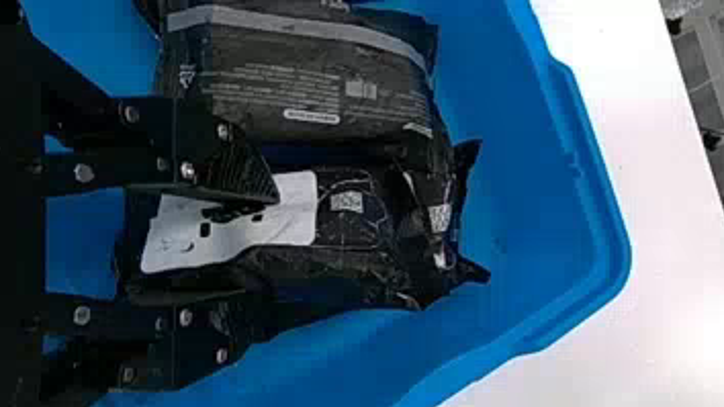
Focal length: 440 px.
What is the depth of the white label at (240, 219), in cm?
15.9
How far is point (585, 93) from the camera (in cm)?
32.1
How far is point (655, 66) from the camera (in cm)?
34.8
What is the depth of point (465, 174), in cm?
26.4
